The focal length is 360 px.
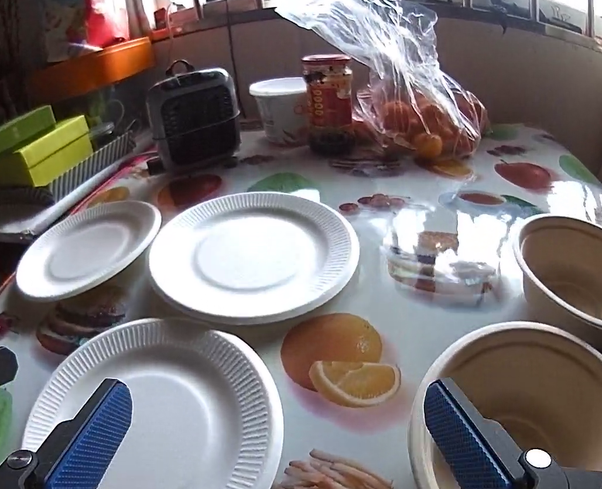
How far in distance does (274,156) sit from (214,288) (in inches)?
11.08

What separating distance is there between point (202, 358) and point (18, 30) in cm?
102.1

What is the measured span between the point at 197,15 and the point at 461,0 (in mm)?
554

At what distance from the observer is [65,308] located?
0.275 m

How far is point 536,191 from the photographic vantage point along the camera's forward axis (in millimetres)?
372

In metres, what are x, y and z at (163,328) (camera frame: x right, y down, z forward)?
(-0.095, 0.057, 0.232)

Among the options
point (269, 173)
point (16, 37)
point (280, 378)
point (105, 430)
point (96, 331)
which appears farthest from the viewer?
point (16, 37)

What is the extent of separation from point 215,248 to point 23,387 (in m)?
0.206

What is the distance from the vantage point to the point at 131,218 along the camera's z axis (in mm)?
373

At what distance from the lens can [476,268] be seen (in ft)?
0.897

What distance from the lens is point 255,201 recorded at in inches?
14.11

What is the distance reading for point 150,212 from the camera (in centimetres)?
36.6

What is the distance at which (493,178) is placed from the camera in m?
0.405

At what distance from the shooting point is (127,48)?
23.74 inches

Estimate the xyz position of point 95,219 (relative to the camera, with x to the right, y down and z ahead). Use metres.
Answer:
(-0.245, -0.035, 0.384)

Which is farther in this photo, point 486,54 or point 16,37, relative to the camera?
point 16,37

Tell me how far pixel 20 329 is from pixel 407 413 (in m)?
0.332

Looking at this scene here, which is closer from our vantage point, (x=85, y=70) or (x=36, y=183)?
(x=36, y=183)

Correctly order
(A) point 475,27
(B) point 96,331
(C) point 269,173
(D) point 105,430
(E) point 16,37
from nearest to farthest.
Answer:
(D) point 105,430 < (B) point 96,331 < (C) point 269,173 < (A) point 475,27 < (E) point 16,37

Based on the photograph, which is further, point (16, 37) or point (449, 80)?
point (16, 37)

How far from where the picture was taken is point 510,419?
16.4cm

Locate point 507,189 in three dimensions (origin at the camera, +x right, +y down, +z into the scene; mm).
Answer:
(249, -71, 382)

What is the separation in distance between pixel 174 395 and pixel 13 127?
556 millimetres
